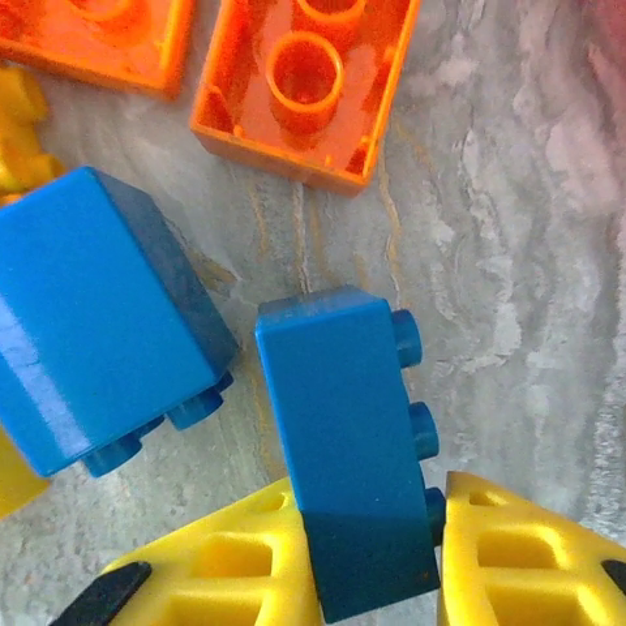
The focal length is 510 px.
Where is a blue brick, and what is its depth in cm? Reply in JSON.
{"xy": [334, 348], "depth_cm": 7.4}
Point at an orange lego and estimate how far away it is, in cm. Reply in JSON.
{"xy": [299, 78], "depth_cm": 10.1}
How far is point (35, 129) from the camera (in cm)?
10.2
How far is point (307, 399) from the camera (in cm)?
7.4
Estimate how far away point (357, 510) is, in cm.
7.7
